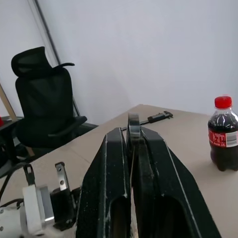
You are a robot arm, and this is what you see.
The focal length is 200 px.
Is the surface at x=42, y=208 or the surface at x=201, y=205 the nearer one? surface at x=201, y=205
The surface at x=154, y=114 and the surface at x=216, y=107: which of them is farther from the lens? surface at x=154, y=114
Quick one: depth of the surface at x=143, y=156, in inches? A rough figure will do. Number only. 3
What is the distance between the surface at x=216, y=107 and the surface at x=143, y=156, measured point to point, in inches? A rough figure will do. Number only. 14
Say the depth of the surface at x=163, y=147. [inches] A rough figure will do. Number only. 3
